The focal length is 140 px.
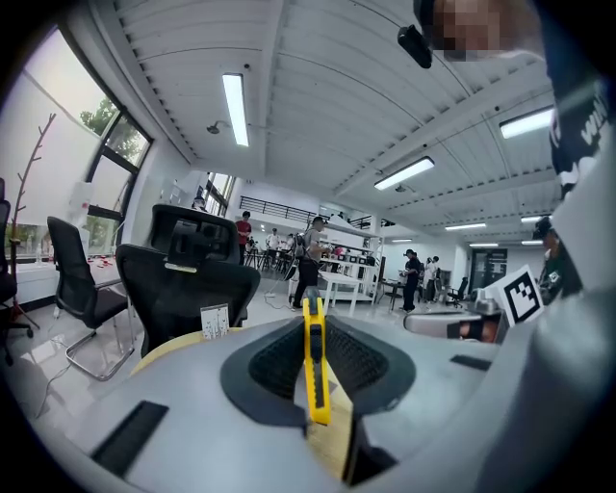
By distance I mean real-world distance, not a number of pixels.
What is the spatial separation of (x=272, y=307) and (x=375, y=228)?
3.434 meters

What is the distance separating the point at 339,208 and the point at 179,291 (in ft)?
15.304

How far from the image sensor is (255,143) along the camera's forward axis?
2.326 metres

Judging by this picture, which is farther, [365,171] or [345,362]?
[365,171]

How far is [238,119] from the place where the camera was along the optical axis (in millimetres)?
1386

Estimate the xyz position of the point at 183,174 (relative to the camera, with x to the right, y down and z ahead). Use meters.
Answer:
(-2.964, -1.685, 2.573)

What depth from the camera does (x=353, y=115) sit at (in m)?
1.494

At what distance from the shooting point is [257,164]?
302.9 cm

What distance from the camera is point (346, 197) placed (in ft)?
12.472

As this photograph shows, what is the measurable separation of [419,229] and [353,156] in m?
3.713

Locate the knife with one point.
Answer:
(315, 386)

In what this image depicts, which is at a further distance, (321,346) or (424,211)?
(424,211)

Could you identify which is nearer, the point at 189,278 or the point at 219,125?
the point at 189,278

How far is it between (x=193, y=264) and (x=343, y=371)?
44.2 cm

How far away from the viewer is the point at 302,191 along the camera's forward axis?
3.611 meters

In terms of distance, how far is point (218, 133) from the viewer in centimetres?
160.4

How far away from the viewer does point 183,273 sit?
34.9 cm

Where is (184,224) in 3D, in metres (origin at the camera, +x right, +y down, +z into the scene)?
(-0.333, -0.057, 0.314)
